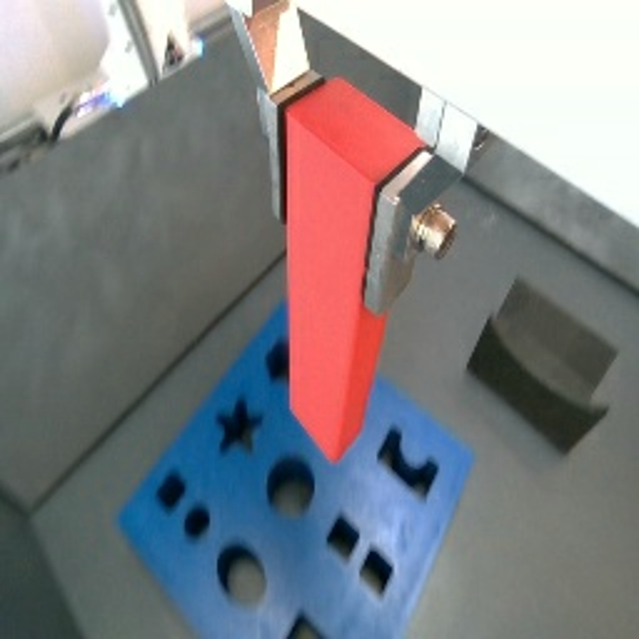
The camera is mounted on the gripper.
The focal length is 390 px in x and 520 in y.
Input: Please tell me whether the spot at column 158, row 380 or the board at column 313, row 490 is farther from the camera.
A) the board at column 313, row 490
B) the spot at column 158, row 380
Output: B
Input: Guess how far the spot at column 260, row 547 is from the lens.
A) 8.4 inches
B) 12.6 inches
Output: B
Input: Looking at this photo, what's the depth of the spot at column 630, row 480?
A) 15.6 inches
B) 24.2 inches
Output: A
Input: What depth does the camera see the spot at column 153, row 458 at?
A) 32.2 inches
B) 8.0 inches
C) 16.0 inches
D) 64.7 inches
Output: C
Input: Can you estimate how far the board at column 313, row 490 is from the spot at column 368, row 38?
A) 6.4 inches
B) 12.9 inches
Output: B
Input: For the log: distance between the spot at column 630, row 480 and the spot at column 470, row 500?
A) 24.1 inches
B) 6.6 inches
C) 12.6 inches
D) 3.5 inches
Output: B
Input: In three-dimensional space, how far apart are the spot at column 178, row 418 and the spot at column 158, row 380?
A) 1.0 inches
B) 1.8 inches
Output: B
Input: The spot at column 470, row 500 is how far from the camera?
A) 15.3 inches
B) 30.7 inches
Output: A
